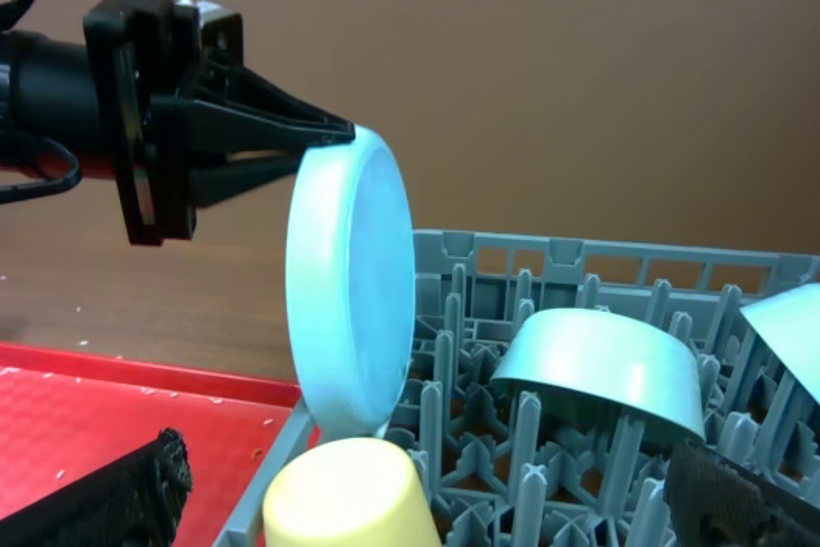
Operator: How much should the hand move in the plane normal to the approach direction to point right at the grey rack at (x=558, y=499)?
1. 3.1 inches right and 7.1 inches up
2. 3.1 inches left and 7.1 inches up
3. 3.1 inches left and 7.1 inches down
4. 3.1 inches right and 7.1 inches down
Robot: 4.
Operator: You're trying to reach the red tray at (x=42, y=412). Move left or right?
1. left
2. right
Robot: 1.
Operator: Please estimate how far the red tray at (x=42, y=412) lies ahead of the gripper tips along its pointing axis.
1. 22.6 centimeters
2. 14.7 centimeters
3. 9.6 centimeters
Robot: 1.
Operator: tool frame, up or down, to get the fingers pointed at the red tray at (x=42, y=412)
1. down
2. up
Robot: 1.
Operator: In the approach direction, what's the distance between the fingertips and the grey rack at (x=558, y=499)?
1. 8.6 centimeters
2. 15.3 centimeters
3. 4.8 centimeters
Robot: 2.
